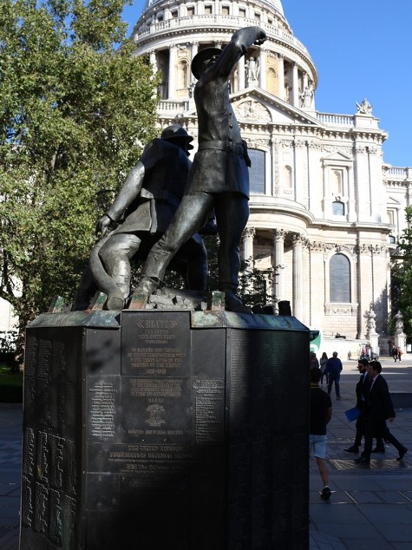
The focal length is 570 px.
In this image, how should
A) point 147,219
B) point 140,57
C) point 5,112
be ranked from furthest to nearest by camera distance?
1. point 140,57
2. point 5,112
3. point 147,219

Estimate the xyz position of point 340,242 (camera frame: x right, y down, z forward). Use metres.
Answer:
(12.28, -2.97, 52.26)

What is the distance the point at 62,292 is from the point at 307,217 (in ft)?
108

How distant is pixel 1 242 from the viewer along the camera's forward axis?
19.2m

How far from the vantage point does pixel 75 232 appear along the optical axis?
737 inches

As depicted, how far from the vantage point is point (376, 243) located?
52.4 metres

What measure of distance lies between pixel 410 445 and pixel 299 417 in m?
7.53

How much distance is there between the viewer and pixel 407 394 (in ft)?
56.4

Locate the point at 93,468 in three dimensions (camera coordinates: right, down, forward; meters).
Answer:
(-0.86, 1.48, 4.34)

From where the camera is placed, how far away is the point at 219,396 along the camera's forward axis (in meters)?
4.36

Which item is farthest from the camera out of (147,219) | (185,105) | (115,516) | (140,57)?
(185,105)

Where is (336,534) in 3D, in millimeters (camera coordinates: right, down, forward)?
(1373, 2724, 5975)

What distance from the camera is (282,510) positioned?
476cm

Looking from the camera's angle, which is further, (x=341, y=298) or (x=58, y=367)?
(x=341, y=298)

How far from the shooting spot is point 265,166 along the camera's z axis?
165 ft

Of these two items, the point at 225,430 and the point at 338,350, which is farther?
the point at 338,350

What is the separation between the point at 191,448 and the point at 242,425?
0.43m

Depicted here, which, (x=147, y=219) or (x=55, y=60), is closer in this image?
(x=147, y=219)

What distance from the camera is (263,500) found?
456 centimetres

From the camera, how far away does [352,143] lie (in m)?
52.9

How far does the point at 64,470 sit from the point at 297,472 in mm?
2000

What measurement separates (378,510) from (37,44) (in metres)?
18.5

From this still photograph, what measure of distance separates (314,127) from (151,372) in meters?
49.9
